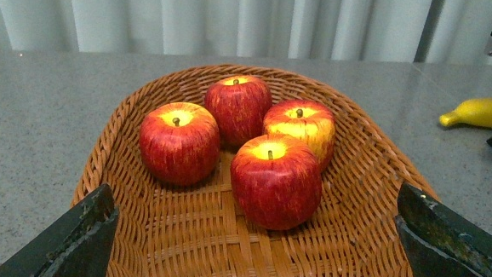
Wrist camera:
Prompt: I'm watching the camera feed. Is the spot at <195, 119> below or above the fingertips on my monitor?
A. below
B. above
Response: B. above

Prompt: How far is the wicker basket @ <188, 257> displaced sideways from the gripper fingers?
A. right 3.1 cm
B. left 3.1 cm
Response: B. left 3.1 cm

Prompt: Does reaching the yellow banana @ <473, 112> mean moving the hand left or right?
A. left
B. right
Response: B. right

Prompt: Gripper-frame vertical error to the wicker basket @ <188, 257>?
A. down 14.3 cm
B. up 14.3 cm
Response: A. down 14.3 cm

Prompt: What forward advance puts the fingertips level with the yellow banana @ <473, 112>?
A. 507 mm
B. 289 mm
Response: B. 289 mm

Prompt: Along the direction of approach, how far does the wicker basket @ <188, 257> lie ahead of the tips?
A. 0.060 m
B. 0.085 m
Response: B. 0.085 m

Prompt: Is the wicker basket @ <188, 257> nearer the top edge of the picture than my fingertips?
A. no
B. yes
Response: A. no

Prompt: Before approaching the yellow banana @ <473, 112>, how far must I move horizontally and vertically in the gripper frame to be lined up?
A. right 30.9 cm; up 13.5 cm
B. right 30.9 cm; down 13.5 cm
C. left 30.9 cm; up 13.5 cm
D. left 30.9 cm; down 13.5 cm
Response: B. right 30.9 cm; down 13.5 cm

